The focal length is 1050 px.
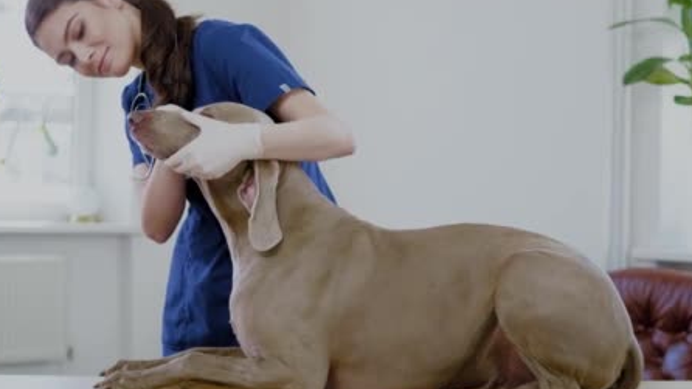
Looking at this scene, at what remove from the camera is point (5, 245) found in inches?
174

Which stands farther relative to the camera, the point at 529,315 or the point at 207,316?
the point at 207,316

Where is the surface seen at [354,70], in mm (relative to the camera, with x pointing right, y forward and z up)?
(37, 4554, 538)

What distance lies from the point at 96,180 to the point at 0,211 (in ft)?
1.42

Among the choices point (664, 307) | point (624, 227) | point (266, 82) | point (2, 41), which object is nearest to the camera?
point (266, 82)

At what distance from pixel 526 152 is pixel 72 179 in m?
2.21

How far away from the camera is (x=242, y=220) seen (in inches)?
54.0

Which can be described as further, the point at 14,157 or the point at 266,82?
the point at 14,157

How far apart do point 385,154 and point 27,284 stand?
62.0 inches

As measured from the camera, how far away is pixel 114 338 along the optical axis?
4610 millimetres

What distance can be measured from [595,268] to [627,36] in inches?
90.7

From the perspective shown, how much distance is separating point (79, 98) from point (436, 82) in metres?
1.72

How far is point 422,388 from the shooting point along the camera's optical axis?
4.37 ft

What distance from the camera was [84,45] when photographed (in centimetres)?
178

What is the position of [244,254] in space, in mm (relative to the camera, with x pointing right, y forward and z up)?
(-130, 1356, -78)

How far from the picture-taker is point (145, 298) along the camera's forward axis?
14.8 ft

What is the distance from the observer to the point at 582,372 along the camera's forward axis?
1.30 m

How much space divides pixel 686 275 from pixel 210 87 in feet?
5.66

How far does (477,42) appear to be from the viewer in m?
3.89

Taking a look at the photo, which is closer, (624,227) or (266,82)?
(266,82)

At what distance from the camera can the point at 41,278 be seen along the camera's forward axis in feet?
14.5

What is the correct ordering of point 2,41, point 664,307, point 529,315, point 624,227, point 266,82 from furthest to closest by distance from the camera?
point 2,41
point 624,227
point 664,307
point 266,82
point 529,315

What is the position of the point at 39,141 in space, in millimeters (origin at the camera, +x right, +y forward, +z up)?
(-1377, 4770, 238)
